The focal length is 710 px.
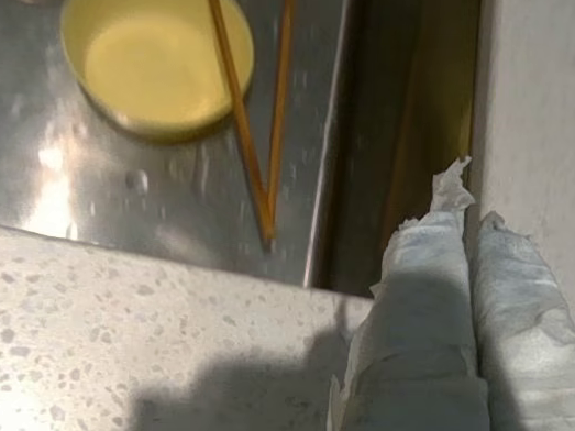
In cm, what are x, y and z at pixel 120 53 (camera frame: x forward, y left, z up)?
(52.0, 11.2, 10.9)

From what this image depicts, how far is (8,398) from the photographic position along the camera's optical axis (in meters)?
0.241

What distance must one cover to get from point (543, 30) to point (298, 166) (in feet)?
0.737

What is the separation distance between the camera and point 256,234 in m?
0.503

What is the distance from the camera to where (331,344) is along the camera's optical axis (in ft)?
0.893

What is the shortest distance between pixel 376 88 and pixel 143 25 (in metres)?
0.168

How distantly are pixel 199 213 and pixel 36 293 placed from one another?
25.0 cm

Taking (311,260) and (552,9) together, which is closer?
(552,9)

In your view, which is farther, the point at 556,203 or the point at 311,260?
the point at 311,260

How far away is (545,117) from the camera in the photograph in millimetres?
331

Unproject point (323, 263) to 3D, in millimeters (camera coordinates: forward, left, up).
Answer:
(506, -27, -35)

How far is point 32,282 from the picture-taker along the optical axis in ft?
0.834

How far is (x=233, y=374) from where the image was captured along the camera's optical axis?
259 mm

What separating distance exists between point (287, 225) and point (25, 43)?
0.693 feet

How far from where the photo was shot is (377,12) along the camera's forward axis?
561mm

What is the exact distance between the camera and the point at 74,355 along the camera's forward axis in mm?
249

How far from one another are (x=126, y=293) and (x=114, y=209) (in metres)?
0.235

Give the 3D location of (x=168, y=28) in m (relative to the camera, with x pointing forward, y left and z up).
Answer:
(0.531, 0.081, 0.130)

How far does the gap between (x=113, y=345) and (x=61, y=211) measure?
0.803 feet

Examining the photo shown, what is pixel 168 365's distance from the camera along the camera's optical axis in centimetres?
25.6
